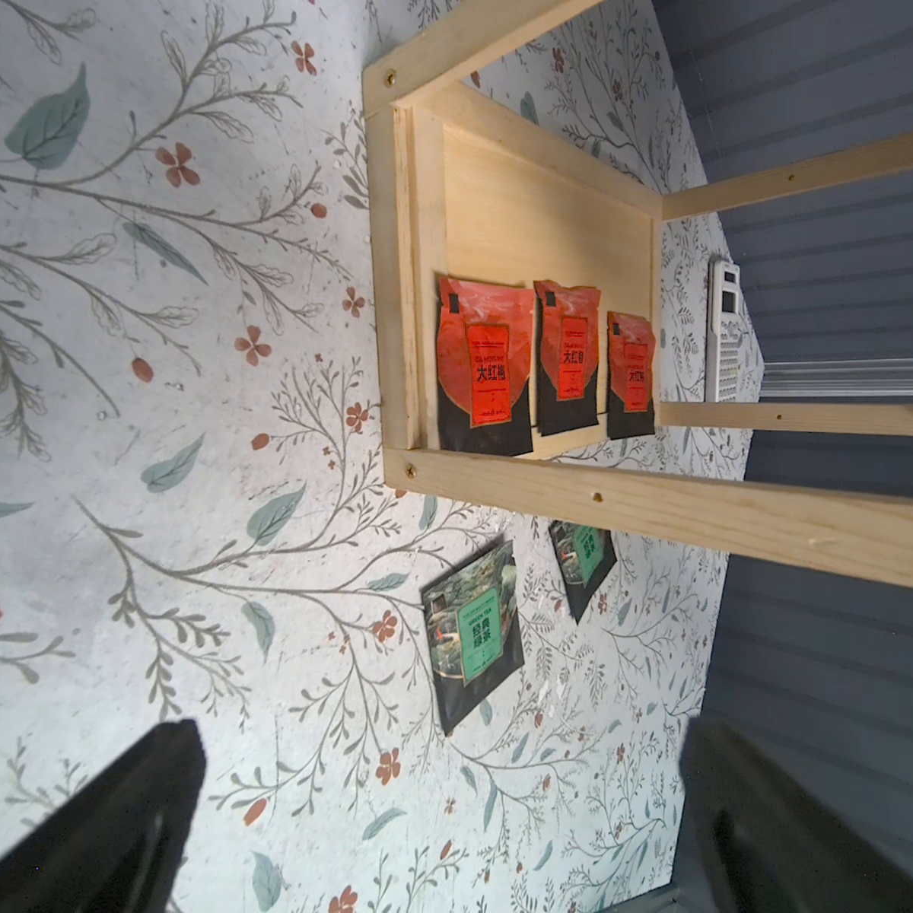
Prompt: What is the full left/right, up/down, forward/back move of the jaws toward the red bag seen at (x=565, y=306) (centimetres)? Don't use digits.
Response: right eight centimetres, up two centimetres, forward twenty-six centimetres

